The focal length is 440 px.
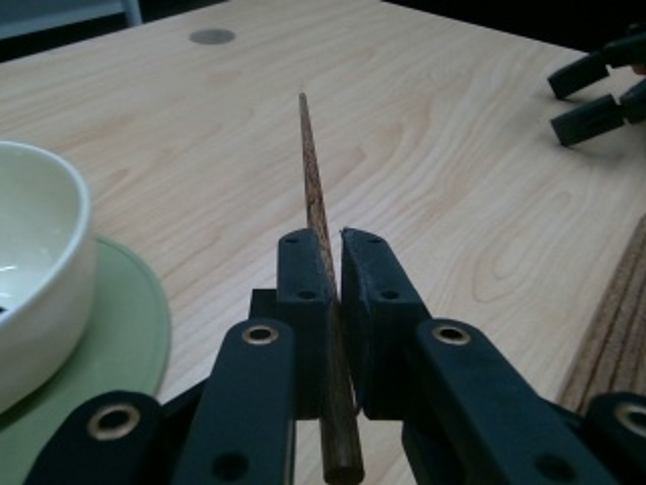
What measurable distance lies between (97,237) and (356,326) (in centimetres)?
19.3

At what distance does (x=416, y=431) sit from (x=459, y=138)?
1.002 feet

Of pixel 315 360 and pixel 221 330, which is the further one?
pixel 221 330

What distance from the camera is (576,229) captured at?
0.278 metres

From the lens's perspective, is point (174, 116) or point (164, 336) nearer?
point (164, 336)

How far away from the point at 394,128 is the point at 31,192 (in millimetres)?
258

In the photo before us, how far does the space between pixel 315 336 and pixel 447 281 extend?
6.76 inches

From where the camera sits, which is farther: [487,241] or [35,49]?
[35,49]

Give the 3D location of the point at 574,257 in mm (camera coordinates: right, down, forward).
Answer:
(141, 9, 260)

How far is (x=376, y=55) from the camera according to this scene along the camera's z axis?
0.460 m

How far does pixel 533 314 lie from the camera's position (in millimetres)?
226

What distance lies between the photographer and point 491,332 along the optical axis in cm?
21.5

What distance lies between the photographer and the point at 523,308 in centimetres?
22.8

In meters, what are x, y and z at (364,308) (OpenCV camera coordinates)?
(0.007, 0.012, 0.081)

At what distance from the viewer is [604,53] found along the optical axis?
37.0 centimetres

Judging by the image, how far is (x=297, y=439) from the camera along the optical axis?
168 mm

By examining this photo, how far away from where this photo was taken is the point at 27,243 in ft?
0.614

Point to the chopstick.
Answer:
(313, 190)
